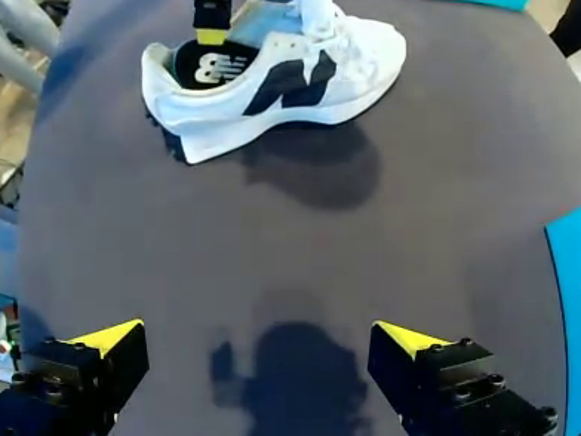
For my depth test, please say which of pixel column 220, row 3 and pixel column 82, row 356 is the farther object. pixel column 220, row 3
Find the depth of pixel column 58, row 328. Report lengths in centimetres. No need to be exact. Number only. 26
Which is at less depth: pixel column 58, row 384 or pixel column 295, row 152? pixel column 58, row 384
i need the depth for pixel column 122, row 190
Report lengths in centimetres. No need to be exact. Number only. 30
Estimate the true distance between pixel column 58, row 328 and pixel column 509, row 286. Report lengths in centimetres. No need to be exact. Number only. 49
